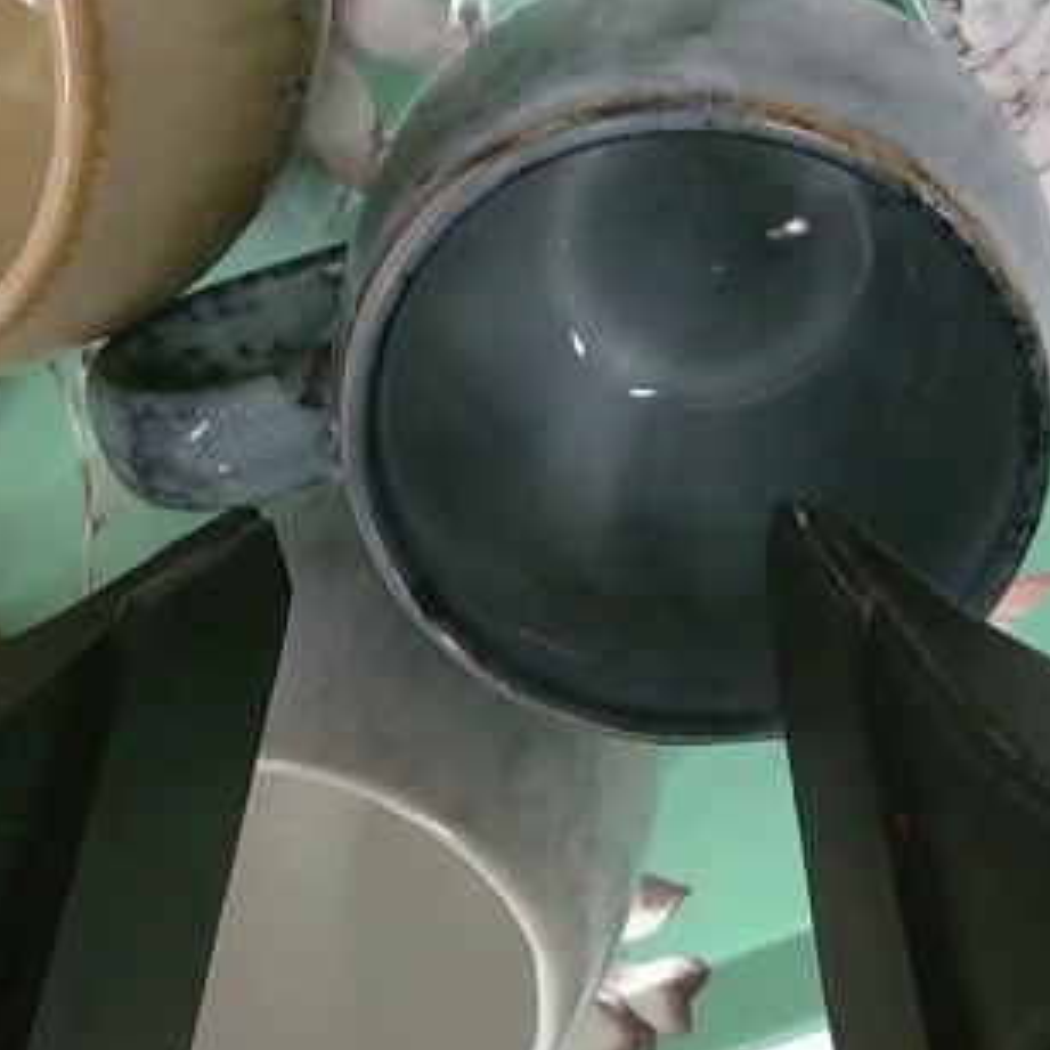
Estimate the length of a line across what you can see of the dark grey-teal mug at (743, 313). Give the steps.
Real size ~ 8.8 cm
Edge pixels: (401, 596), (995, 107)
Size in pixels = sqrt((995 - 401)**2 + (596 - 107)**2) = 769 px
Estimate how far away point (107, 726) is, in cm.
9.3
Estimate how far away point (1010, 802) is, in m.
0.069
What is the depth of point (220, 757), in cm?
12.2
